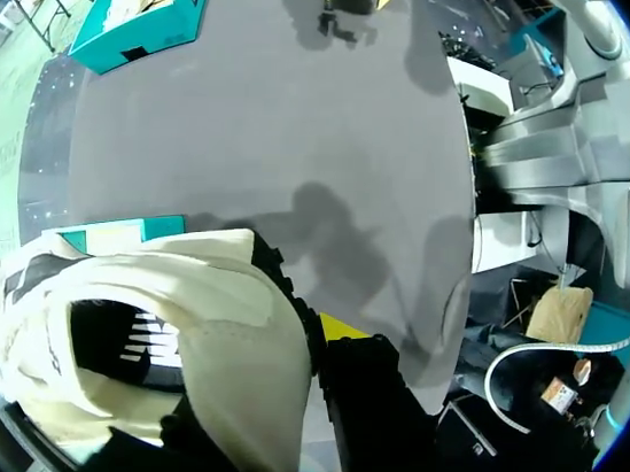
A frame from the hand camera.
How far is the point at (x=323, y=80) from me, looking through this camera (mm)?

409 mm, roughly.

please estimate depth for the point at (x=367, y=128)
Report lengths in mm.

The point at (x=367, y=128) sits about 430 mm away.

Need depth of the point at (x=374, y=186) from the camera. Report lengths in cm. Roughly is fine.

Maybe 44 cm.

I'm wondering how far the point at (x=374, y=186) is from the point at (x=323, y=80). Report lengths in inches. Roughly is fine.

~9 in

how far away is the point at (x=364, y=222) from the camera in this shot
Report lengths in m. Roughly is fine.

It's roughly 0.45 m from the lens.

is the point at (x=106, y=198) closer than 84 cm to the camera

yes

